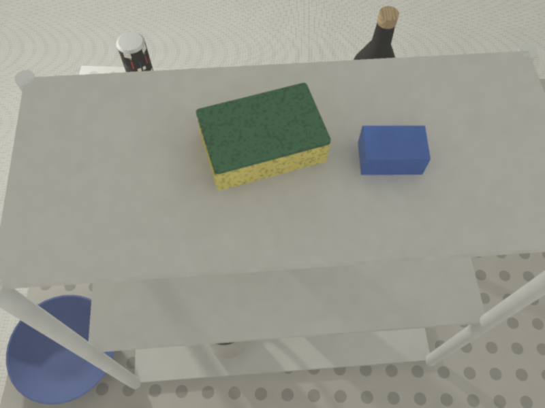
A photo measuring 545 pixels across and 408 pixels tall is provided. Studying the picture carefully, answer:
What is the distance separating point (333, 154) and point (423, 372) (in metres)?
0.548

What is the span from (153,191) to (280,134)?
11.4 centimetres

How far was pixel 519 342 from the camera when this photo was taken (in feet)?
2.919

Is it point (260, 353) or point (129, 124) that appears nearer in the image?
point (129, 124)

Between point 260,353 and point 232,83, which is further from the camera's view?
point 260,353

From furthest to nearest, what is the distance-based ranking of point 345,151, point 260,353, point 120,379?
point 260,353
point 120,379
point 345,151

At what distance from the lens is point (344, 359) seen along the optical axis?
0.867 meters

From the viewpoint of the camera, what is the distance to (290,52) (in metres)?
2.187

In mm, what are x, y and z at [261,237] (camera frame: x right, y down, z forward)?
(-9, 27, 426)

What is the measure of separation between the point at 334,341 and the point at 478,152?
19.74 inches

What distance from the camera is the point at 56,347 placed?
0.875 meters

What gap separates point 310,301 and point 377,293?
3.31 inches

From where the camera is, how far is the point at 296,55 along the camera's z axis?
7.155 feet

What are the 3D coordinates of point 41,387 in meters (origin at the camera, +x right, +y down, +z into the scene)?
(-0.360, 0.286, 0.837)

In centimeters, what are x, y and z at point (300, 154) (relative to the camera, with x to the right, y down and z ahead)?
(2.3, -4.0, 43.1)

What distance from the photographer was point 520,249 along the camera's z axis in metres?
0.424

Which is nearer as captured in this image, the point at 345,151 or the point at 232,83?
the point at 345,151

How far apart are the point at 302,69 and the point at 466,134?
159 mm

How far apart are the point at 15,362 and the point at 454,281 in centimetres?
67.0

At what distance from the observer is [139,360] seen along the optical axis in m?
0.863

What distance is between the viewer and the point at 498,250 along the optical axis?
16.66 inches

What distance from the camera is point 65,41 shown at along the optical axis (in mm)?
2203

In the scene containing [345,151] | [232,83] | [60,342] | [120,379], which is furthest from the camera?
[120,379]
